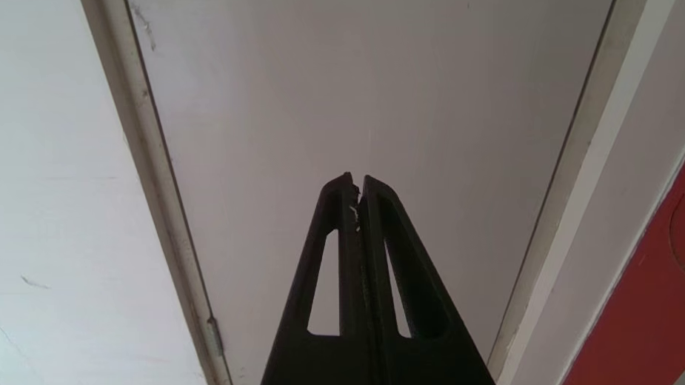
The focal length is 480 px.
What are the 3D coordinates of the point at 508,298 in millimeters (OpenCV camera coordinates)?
(260, 168, 768)

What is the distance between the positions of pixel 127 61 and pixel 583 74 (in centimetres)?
50.1

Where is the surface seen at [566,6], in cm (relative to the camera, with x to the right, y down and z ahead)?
(22.3, -18.6, 50.1)

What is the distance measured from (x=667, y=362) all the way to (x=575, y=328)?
17.5 centimetres

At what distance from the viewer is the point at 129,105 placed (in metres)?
0.544

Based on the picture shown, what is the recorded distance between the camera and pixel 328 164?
23.97 inches

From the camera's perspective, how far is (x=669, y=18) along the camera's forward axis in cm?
47.7

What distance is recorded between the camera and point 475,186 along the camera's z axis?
63.4cm

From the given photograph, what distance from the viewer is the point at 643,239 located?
633mm

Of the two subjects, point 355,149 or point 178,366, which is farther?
point 178,366

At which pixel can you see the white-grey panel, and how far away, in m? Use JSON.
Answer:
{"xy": [372, 73], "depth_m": 0.538}

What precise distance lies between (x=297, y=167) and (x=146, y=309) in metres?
0.352

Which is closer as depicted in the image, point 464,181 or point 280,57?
point 280,57

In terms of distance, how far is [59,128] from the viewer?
53.5 centimetres

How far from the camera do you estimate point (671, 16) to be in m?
0.476

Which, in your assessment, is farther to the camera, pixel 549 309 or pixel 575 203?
pixel 549 309

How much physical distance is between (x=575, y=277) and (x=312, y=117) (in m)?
0.433

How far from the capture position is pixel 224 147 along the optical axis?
23.25 inches
